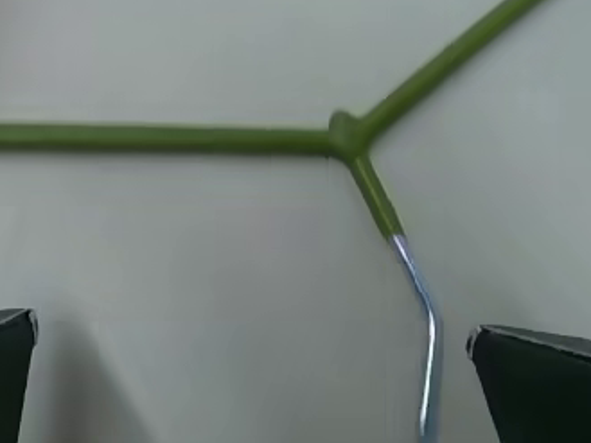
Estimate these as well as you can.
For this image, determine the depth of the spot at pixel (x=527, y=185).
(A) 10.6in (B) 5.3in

(B) 5.3in

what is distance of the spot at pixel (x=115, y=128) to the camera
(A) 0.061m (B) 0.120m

(B) 0.120m

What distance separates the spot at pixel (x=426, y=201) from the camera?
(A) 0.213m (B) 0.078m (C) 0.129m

(C) 0.129m

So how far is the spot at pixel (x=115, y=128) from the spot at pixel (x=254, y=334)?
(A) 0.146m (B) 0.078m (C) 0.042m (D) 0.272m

(C) 0.042m

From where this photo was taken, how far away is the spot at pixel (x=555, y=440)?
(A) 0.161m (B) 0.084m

(B) 0.084m

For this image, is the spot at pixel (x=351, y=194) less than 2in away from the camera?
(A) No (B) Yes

(A) No

